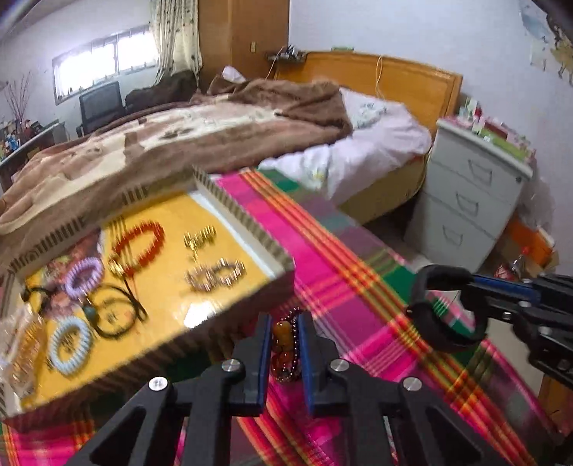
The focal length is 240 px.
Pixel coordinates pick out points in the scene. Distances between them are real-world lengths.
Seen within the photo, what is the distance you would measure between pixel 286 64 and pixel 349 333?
2083mm

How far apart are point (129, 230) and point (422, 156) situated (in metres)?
0.93

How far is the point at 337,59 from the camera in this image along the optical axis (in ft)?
4.17

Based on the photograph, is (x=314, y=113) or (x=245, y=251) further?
(x=314, y=113)

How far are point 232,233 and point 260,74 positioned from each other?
193.6 centimetres

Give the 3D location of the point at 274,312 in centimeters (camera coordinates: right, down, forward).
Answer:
(-1.0, 6.2, 17.9)

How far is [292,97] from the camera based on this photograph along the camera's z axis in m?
1.14

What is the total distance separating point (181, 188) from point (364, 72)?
4.611 feet

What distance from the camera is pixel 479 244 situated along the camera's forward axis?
70.0 cm

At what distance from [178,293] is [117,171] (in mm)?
530

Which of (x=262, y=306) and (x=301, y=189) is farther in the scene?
(x=301, y=189)

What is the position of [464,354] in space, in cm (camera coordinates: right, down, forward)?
(15.1, 9.7, 13.8)

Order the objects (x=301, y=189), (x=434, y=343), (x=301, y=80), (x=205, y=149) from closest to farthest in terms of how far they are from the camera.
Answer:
(x=434, y=343) < (x=301, y=189) < (x=205, y=149) < (x=301, y=80)

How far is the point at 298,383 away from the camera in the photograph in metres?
0.13

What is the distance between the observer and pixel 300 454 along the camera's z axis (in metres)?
0.09

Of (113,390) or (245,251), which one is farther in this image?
(245,251)

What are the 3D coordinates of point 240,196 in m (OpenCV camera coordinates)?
(-0.061, -0.049, 0.308)

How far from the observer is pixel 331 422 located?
0.365 feet

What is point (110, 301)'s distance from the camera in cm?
16.8

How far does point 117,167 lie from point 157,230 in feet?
1.59

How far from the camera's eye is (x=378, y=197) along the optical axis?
0.71m

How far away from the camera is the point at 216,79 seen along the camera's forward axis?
57.54 inches

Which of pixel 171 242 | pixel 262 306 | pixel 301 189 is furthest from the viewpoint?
pixel 301 189
